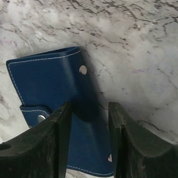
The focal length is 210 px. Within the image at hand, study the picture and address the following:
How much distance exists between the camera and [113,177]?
0.193m

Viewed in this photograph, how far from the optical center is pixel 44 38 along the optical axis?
16.0 centimetres

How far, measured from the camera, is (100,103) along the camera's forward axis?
159mm

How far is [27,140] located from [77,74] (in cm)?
6.8

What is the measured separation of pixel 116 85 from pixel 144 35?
4.1 cm

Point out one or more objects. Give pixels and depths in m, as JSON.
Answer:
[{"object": "blue cover", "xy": [49, 78], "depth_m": 0.153}]

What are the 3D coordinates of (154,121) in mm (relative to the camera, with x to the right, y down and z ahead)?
(43, 21, 139)

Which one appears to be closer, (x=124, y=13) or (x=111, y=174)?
(x=124, y=13)

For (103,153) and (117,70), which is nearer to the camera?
(117,70)

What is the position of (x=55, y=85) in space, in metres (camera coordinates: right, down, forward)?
(-0.024, -0.003, 0.153)

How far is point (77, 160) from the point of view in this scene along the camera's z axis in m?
0.178

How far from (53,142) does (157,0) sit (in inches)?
3.36

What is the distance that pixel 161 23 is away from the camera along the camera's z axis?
108 millimetres

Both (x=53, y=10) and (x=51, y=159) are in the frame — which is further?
(x=53, y=10)

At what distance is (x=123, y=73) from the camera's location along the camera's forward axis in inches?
5.32

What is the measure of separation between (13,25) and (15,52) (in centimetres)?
2.4

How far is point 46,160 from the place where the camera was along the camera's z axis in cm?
8.1

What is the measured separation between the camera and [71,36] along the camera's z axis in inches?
5.71
